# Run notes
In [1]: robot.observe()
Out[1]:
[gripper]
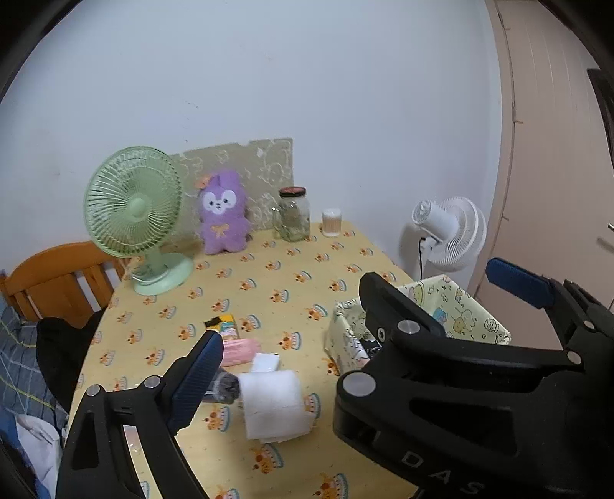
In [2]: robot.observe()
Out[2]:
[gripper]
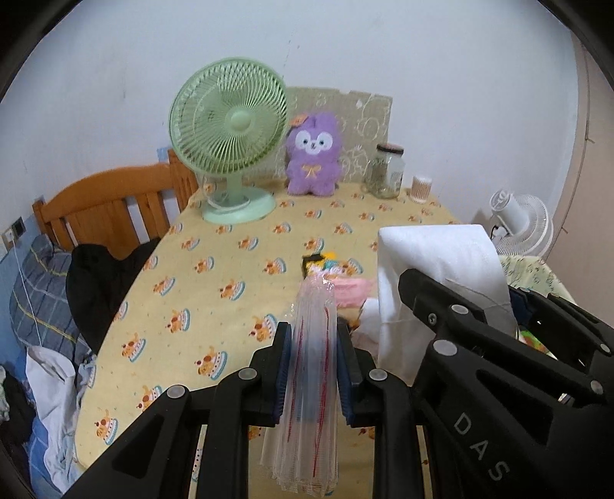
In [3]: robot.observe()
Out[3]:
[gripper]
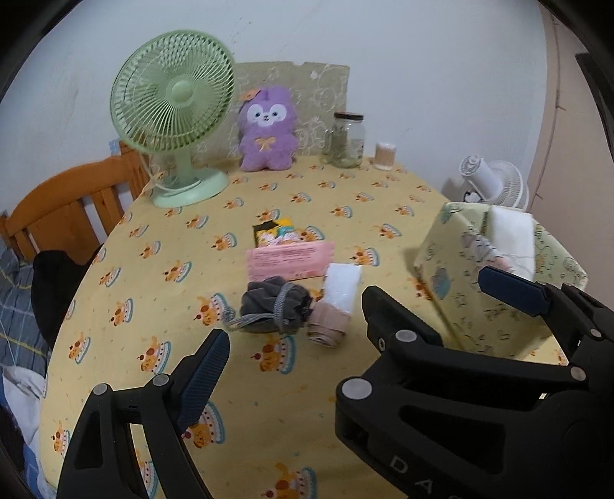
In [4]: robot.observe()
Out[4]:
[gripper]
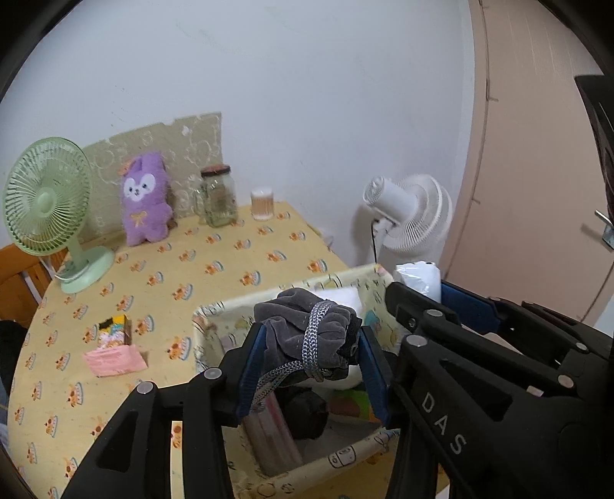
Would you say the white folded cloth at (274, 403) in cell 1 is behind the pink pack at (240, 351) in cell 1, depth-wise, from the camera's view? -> No
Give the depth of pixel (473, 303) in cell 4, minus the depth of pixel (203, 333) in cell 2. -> -6.1 inches
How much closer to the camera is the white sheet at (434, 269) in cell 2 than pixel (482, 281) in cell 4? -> 32.7 inches
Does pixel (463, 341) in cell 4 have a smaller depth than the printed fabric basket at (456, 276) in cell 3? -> Yes
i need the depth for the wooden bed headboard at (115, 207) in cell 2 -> About 23.7 inches
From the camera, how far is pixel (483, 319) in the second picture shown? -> About 2.7 inches
